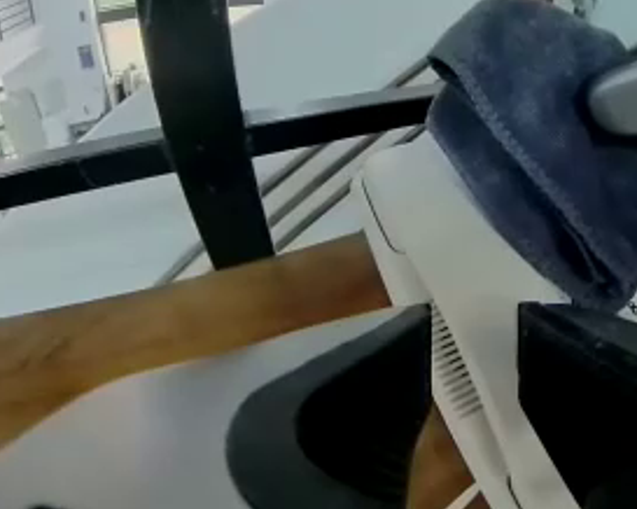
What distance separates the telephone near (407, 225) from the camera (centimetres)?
16.7 centimetres
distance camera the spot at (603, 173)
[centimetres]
10.2 centimetres
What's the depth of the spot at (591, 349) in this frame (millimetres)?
63 millimetres
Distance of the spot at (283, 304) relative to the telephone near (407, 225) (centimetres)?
11.0 centimetres
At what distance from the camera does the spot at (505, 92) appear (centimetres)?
10.8 centimetres
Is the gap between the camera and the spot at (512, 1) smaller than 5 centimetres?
no
